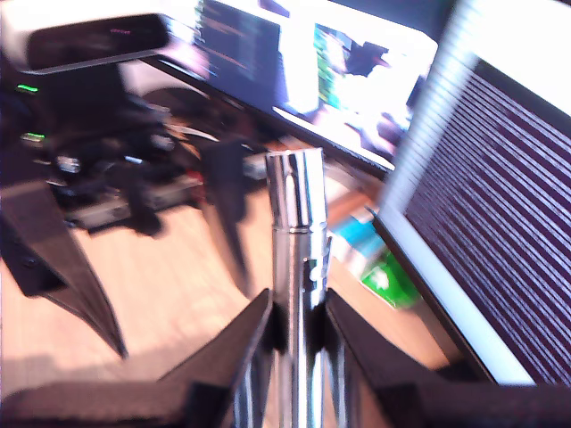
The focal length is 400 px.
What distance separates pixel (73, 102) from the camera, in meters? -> 0.237 m
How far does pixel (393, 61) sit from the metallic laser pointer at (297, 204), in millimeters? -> 489 mm
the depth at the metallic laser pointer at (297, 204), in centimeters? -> 11.0 cm
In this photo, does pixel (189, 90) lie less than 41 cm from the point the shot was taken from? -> no
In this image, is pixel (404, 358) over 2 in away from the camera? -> yes
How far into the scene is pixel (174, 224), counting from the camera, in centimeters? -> 70.1 cm
